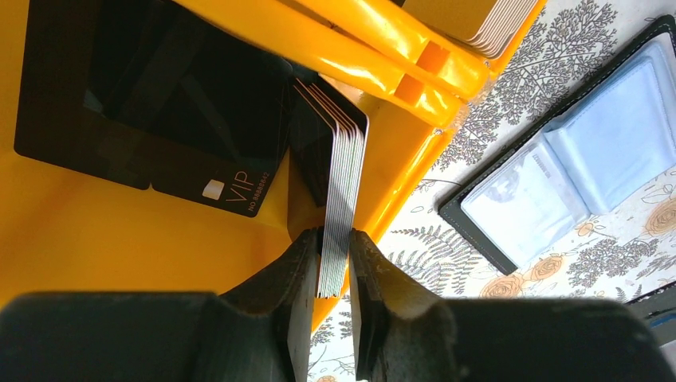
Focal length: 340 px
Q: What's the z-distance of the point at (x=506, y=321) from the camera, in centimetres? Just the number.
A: 3.1
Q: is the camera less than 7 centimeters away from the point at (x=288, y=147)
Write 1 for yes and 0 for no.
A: 0
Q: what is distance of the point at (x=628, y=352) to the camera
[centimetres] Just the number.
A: 3.0
